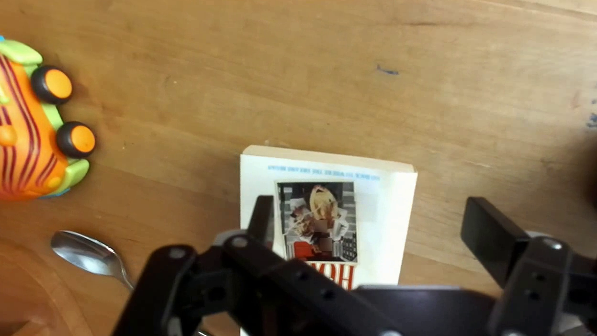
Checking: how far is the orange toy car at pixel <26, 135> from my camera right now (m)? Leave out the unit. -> 0.247
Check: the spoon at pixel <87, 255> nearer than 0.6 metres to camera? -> Yes.
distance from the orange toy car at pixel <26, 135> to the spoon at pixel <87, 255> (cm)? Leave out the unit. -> 12.2
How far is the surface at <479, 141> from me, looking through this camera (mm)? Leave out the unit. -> 233
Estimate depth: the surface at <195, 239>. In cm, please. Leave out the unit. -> 30.5
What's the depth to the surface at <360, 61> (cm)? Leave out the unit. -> 23.2
